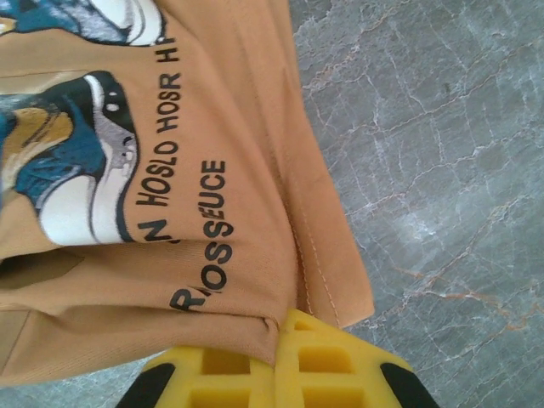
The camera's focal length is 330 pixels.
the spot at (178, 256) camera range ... 3.5 inches.
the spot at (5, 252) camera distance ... 3.6 inches.
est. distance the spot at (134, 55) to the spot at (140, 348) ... 3.8 inches.
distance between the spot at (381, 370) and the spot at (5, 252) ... 3.9 inches.
